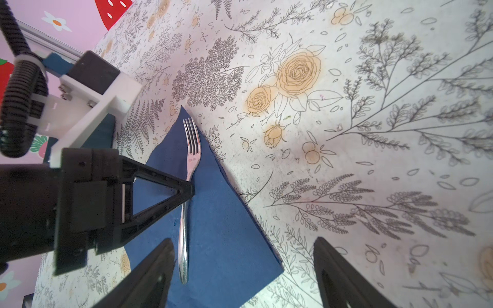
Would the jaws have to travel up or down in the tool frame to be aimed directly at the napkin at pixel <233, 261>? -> Down.
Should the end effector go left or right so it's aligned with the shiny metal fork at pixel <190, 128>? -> Left.
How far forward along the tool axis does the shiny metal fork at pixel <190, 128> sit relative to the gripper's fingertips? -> 0.139 metres.
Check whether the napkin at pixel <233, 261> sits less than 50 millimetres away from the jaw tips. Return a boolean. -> False
